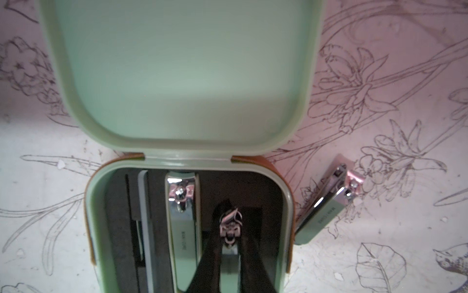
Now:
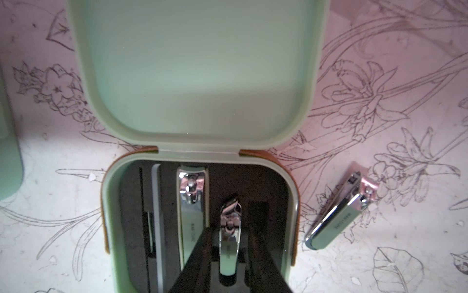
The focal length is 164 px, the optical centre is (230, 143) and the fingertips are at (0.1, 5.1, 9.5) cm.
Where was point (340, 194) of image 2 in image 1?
[325, 188]
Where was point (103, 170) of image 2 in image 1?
[73, 157]
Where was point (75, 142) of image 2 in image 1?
[42, 126]
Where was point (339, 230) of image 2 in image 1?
[323, 225]
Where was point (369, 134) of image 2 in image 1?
[356, 125]
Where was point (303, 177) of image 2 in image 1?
[287, 170]
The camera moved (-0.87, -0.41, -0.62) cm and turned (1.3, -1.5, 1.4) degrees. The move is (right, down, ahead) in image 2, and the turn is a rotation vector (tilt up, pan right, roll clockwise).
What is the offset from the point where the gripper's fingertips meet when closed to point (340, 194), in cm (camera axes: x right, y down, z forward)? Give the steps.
In image 1: (325, 188)
Lens distortion: small
With the camera's turn undone = (325, 188) rotated by (-1.3, 1.5, -1.4) degrees = (333, 190)
Shift in x = 333 - 340 = -7 px, too small to triangulate
Depth ≈ 10.3 cm
Right of the camera ≈ 6.9 cm
Down from the camera ≈ 3.0 cm
From the fingertips = (right, down, depth) - fingertips = (6.9, 3.0, 10.3) - (0.1, 5.1, 9.5) = (6.8, -2.1, 0.8) cm
Is that point where the fingertips would close? no
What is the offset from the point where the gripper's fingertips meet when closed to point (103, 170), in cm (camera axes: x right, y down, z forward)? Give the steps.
In image 1: (73, 157)
Lens distortion: small
With the camera's turn undone = (73, 157) rotated by (-1.3, 1.5, -1.4) degrees = (81, 164)
Shift in x = 81 - 103 = -22 px
Pixels from centre = 81 - 230 = -149 px
Depth = (focal length * move right - pixels from centre * move ahead) / shift = (164 * (-0.87) - (-149) * (-0.62)) / (-22) = (-142.68 - 92.38) / (-22) = -235.06 / (-22) = 10.7 cm
Right of the camera = (x - centre x) * depth / focal length = (103 - 230) * 10.7 / 164 = -8.3 cm
Down from the camera = (y - centre y) * depth / focal length = (170 - 143) * 10.7 / 164 = 1.8 cm
From the fingertips = (right, down, depth) - fingertips = (-8.3, 1.8, 10.7) - (0.1, 5.1, 9.5) = (-8.4, -3.3, 1.2) cm
Is that point where the fingertips would close? no
